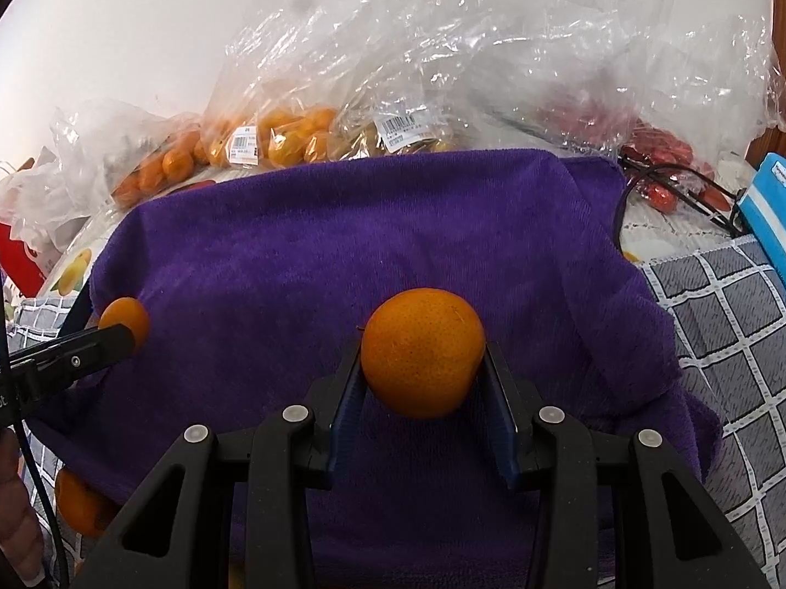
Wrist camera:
| the large orange seen at (x=424, y=337) width, estimated | 37 millimetres. |
| the purple towel seen at (x=257, y=278) range from camera | 181 millimetres. |
| the large orange seen at (x=424, y=337) range from camera | 93 millimetres. |
